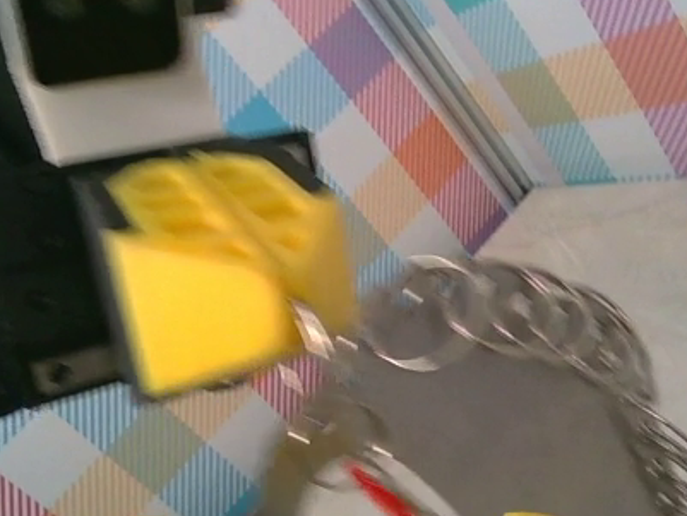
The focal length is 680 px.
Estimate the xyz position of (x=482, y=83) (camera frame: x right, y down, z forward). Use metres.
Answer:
(0.179, -0.225, 0.890)

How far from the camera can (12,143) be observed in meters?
0.229

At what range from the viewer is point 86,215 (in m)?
0.162

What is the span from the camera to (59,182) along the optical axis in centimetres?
17.2

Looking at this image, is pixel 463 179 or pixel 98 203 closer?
pixel 98 203

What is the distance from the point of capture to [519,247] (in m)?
0.838

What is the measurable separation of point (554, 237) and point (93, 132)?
2.288 ft

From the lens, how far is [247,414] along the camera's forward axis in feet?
2.743

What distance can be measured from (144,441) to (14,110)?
2.056ft

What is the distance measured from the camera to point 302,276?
0.123 m

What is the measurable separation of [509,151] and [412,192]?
15.2cm

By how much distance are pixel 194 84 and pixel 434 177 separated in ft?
2.530

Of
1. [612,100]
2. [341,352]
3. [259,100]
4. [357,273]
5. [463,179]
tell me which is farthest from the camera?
[463,179]

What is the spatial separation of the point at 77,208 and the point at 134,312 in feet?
0.181

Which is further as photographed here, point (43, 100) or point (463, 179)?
point (463, 179)

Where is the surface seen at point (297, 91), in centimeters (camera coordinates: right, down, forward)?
(-5.8, -20.6, 84.9)

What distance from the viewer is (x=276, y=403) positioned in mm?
852

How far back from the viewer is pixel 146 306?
130 mm

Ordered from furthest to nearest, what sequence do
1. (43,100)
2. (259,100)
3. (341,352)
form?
1. (259,100)
2. (43,100)
3. (341,352)

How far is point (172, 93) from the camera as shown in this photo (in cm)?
18.9

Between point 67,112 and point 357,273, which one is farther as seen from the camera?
point 357,273

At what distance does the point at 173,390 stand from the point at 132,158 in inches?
3.08

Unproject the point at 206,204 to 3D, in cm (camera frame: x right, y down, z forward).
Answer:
(-3.0, -1.1, 14.5)
